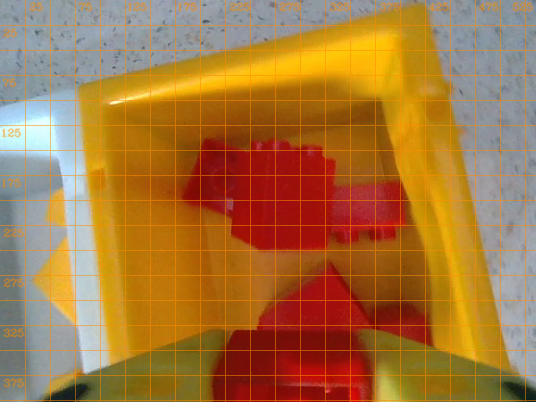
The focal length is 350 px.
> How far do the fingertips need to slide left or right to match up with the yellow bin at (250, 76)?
0.5 inches to the left
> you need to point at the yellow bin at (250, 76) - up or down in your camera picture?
Up
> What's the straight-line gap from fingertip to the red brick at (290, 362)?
0.6 inches
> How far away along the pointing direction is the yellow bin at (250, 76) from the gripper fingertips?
2.3 inches
